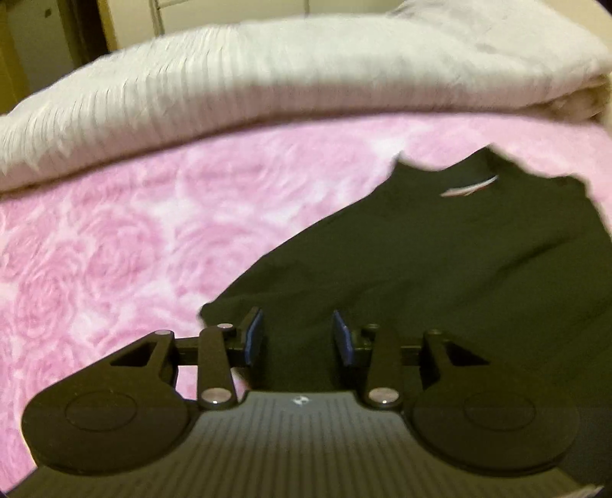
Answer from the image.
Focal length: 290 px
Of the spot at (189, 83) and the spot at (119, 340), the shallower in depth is the spot at (119, 340).
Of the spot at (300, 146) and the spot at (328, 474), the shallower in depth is the spot at (328, 474).
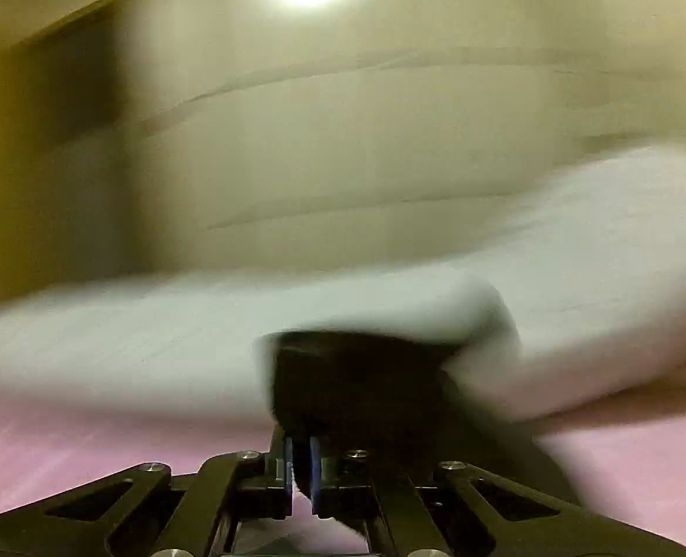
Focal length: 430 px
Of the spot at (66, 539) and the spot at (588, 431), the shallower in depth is the spot at (66, 539).
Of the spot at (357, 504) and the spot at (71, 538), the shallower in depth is the spot at (71, 538).
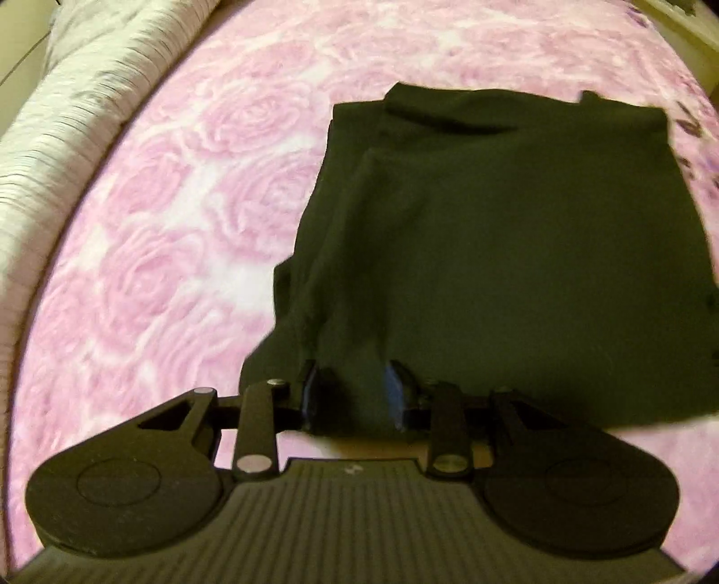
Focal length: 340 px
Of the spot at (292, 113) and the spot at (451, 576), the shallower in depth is the spot at (451, 576).
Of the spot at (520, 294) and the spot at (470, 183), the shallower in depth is the spot at (520, 294).
